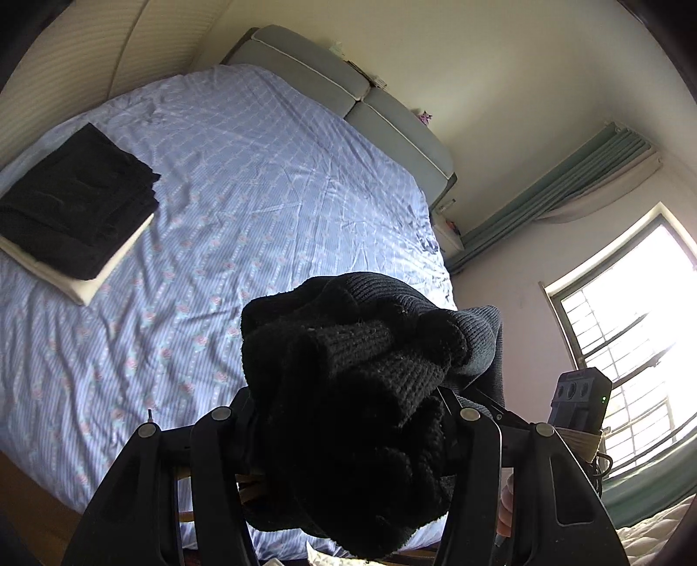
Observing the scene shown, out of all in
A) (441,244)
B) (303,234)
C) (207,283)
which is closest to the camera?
(207,283)

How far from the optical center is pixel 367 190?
1.216m

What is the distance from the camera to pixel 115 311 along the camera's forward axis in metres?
0.319

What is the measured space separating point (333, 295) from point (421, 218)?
157.8cm

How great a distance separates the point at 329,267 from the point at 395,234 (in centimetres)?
54.7

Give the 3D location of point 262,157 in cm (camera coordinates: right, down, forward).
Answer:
(-27.7, -46.3, 77.8)

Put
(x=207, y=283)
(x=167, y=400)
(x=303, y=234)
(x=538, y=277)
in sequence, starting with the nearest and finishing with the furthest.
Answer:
(x=167, y=400) → (x=207, y=283) → (x=303, y=234) → (x=538, y=277)

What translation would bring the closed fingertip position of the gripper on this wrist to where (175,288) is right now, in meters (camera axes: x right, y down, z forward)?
(-0.306, -0.047, 0.282)

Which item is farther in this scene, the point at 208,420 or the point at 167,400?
the point at 167,400

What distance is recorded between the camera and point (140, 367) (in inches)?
12.44

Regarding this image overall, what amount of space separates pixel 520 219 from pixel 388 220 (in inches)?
56.57

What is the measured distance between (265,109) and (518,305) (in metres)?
2.055

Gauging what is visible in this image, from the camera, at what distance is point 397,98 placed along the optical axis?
63.42 inches

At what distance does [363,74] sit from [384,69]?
20.2 centimetres

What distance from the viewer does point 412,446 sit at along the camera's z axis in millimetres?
71

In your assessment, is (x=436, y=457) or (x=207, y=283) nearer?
(x=436, y=457)

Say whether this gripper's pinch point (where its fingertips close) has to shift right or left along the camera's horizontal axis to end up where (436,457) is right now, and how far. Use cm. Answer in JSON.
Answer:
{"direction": "right", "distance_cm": 2.8}

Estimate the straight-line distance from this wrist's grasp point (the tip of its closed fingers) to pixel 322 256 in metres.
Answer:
0.615

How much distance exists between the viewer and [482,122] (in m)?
1.620

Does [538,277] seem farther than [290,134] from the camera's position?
Yes

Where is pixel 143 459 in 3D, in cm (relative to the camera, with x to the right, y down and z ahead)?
(-5.5, 4.5, 4.7)

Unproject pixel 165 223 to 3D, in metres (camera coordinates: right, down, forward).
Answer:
(-0.373, -0.150, 0.451)

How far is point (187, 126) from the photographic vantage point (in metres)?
0.620

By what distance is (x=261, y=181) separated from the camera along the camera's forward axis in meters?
0.712

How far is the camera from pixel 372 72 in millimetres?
1468

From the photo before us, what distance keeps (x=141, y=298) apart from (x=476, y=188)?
2.525m

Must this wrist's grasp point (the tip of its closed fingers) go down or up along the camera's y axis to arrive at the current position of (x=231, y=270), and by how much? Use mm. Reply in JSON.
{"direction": "up", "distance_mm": 86}
